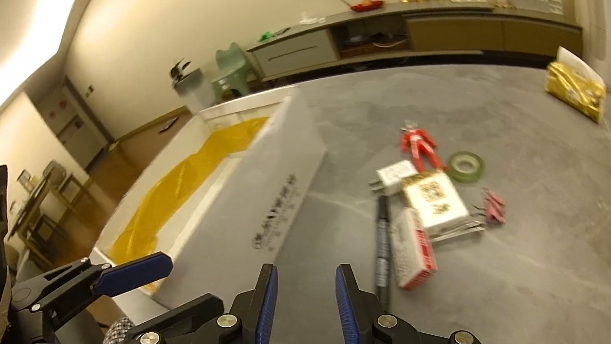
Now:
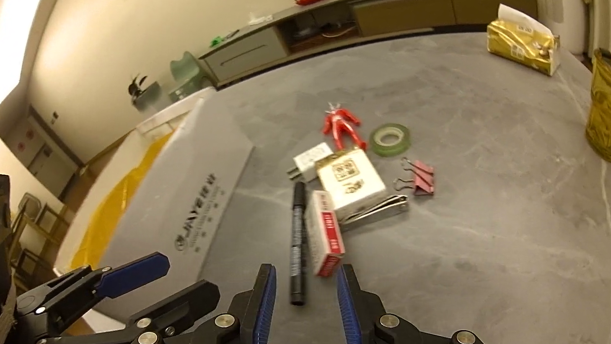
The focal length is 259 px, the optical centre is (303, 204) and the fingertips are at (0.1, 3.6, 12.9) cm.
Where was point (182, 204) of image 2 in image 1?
[264, 202]
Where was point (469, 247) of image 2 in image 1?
[528, 274]
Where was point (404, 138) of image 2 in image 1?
[479, 168]
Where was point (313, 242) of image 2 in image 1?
[401, 256]
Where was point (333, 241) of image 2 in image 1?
[426, 258]
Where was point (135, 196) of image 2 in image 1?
[211, 187]
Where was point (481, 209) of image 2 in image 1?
[539, 242]
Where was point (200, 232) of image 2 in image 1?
[276, 232]
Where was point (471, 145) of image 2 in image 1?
[533, 182]
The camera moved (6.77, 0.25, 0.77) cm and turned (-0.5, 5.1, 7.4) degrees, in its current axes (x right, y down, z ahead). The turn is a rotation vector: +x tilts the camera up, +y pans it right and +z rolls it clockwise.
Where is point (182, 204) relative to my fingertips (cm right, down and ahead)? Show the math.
Same point in image 1: (264, 202)
Lens distortion: too large to triangulate
Depth ≈ 26.3 cm
Right of the camera ≈ -13.4 cm
Down from the camera ≈ 0.1 cm
From the fingertips = (right, down, depth) - fingertips = (-13.4, 0.1, 26.3) - (0.1, 3.6, 12.9) = (-13.5, -3.5, 13.4) cm
Would closing now pinch that exact spot? no
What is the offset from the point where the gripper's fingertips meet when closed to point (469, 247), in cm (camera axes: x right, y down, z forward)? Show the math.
Same point in image 1: (528, 274)
Lens distortion: too large to triangulate
Depth ≈ 17.9 cm
Right of the camera ≈ 13.7 cm
Down from the camera ≈ 3.6 cm
From the fingertips = (right, down, depth) - fingertips = (13.7, 3.6, 17.9) - (0.1, 3.6, 12.9) = (13.6, 0.0, 5.0) cm
Would closing now pinch that exact spot? no
